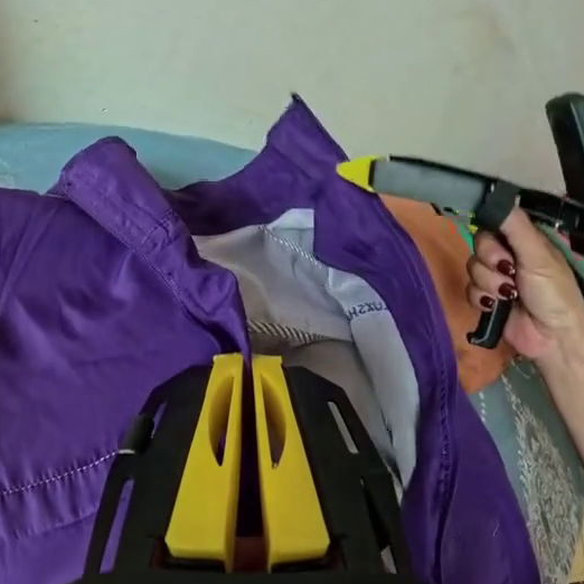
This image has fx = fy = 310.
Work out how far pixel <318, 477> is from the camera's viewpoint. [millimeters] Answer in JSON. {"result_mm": 70}
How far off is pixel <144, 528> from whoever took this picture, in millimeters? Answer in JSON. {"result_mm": 50}
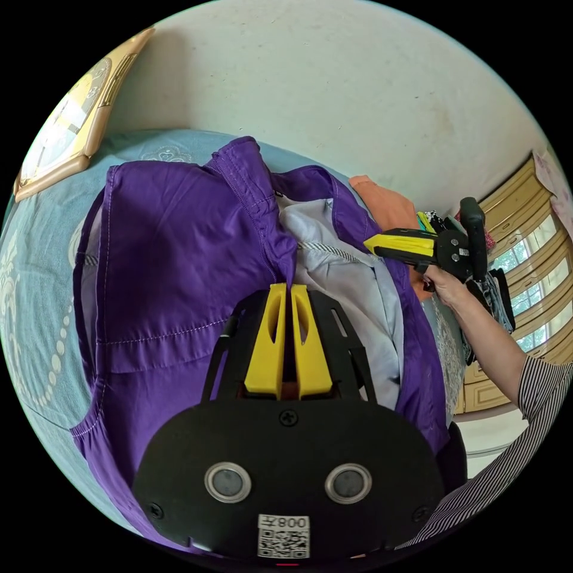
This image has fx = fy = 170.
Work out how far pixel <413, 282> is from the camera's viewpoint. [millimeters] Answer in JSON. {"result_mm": 368}
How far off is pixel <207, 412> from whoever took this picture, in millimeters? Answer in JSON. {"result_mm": 46}
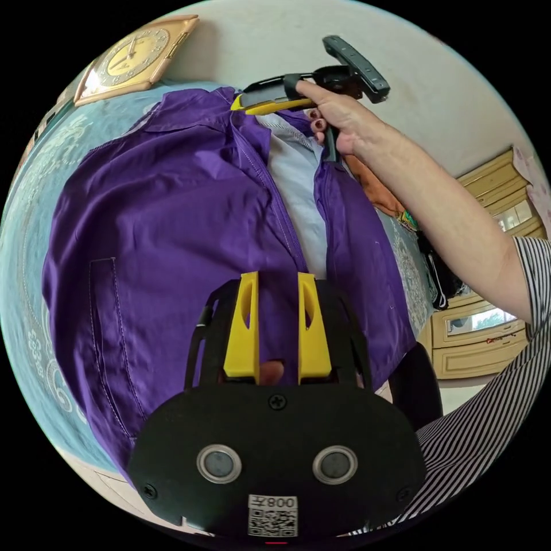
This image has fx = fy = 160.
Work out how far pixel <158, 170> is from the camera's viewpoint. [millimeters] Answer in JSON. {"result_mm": 147}
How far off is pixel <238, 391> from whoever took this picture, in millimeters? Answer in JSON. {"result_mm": 49}
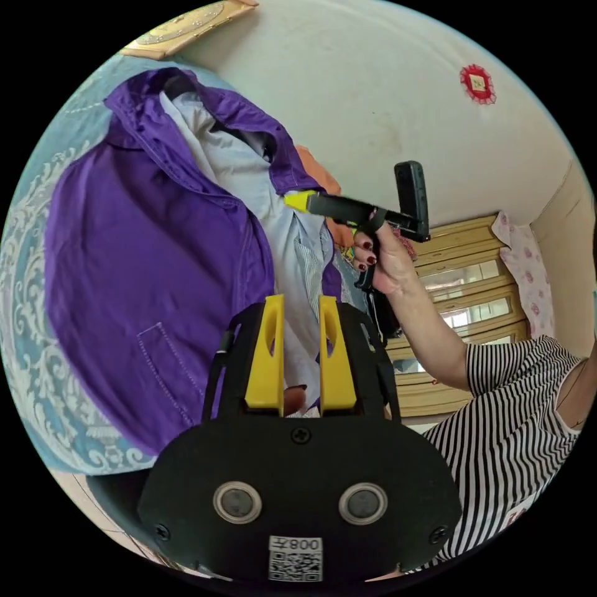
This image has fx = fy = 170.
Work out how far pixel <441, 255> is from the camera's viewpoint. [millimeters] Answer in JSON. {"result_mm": 1352}
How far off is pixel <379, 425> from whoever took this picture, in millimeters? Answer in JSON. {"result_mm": 48}
